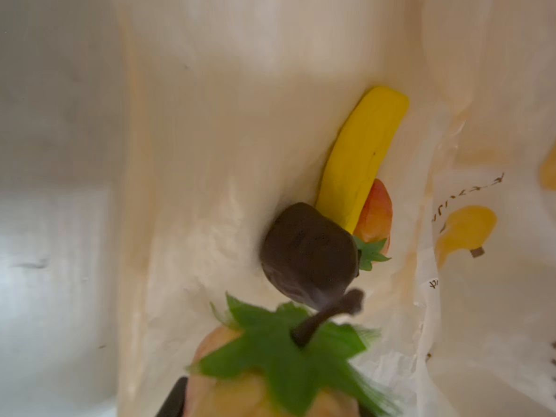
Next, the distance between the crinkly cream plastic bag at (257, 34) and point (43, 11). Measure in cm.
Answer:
7.6
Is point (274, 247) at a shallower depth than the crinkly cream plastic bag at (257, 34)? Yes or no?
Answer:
No.
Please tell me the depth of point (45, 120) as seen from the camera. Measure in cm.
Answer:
9.1
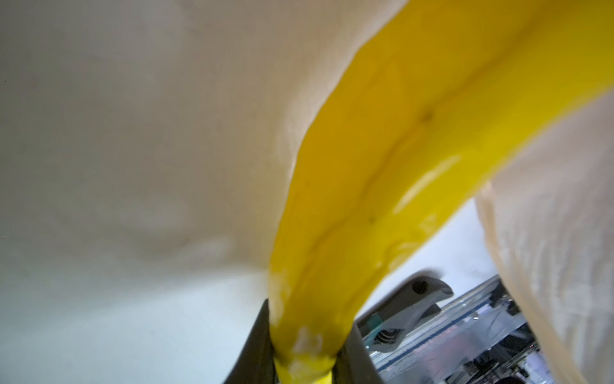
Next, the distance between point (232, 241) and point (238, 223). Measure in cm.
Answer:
0.9
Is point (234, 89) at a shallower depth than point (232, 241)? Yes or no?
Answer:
Yes.
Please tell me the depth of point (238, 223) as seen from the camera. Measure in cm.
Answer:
8.6
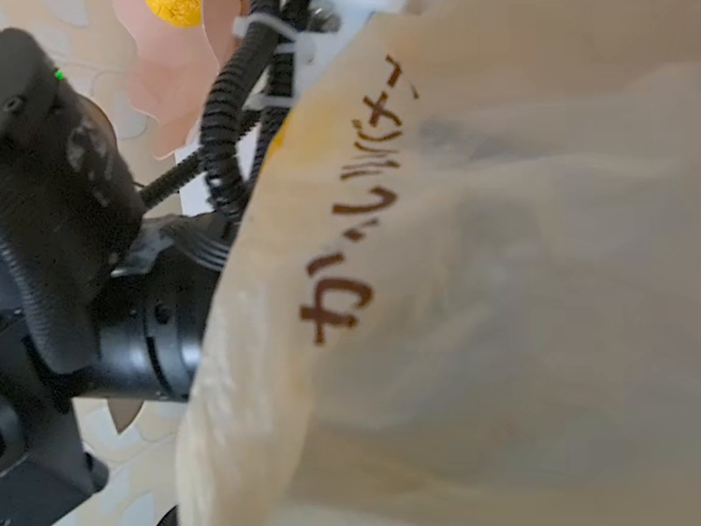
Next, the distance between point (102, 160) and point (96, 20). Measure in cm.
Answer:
68.0
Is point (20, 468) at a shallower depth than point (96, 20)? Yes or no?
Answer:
Yes.
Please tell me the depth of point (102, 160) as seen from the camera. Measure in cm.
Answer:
17.9
